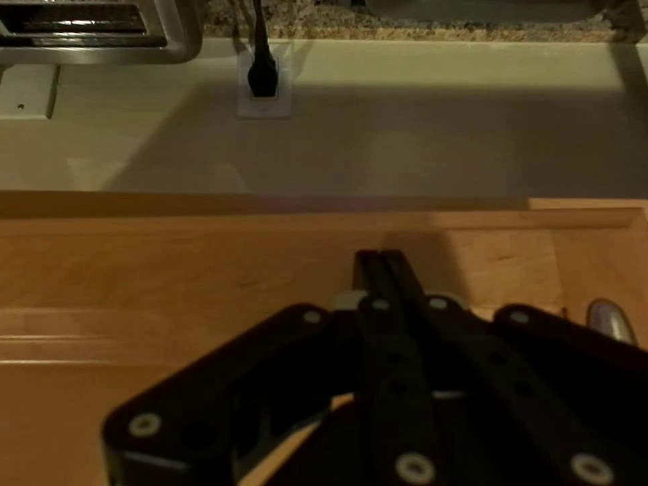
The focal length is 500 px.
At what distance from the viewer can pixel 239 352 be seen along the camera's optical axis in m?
0.105

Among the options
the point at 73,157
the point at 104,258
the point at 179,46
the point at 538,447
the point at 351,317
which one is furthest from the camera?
the point at 73,157

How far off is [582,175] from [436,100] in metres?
0.195

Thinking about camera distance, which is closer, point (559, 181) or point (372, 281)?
point (372, 281)

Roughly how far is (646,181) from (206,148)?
524mm

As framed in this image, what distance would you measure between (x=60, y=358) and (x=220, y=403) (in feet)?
0.480

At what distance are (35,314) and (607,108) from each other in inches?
26.75

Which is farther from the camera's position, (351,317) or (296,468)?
(351,317)

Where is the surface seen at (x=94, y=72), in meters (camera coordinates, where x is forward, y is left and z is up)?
(0.624, 0.298, 0.221)

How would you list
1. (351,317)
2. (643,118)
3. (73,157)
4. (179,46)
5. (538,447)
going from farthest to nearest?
1. (643,118)
2. (73,157)
3. (179,46)
4. (351,317)
5. (538,447)

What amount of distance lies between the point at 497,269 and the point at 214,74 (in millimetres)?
538

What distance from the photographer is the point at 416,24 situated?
0.644 m

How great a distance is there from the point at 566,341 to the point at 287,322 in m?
0.063

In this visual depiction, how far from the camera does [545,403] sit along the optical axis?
8.6 centimetres

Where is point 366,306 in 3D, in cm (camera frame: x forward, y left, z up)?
(12.8, -1.1, -1.6)

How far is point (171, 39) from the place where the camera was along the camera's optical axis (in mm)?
517

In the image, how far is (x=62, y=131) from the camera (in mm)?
594

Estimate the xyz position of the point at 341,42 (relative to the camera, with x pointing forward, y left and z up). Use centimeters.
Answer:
(66.1, -2.3, 26.7)

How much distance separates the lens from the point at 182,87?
625 millimetres

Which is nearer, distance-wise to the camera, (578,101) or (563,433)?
(563,433)

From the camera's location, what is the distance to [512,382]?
0.303 feet

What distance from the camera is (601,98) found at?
649 mm

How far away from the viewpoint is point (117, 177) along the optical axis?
0.578 m
